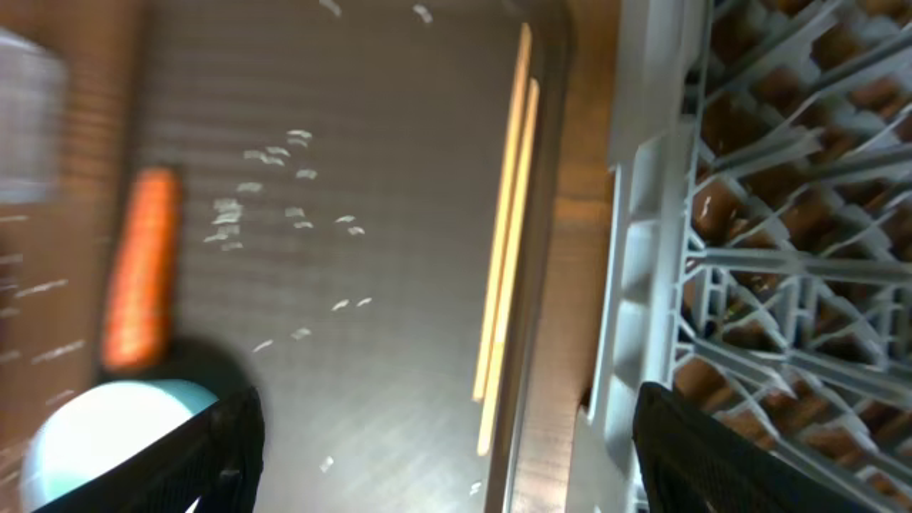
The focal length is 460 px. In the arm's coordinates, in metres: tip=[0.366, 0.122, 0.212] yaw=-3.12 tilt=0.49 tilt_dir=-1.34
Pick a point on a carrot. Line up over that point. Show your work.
Carrot: at (140, 278)
Going straight down, the gripper lands at: (488, 324)
Gap right in the picture ≈ -0.228 m
Gap up in the picture ≈ 0.028 m
Picture right, in the arm's axes = (cos(yaw), sin(yaw)) = (cos(-3.12), sin(-3.12)) = (-1.000, -0.022)
Picture up, in the arm's axes = (-sin(yaw), cos(yaw)) = (0.022, -1.000)
Move = gap right × picture right + gap up × picture up = -0.228 × (-1.000, -0.022) + 0.028 × (0.022, -1.000) = (0.229, -0.023) m
Target = tip + move = (0.366, 0.122) + (0.229, -0.023) = (0.595, 0.099) m
Distance to move = √(0.229² + (-0.023)²) = 0.230 m
Lined up to begin with (within 0.02 m)? 0.230 ≥ 0.02, so no
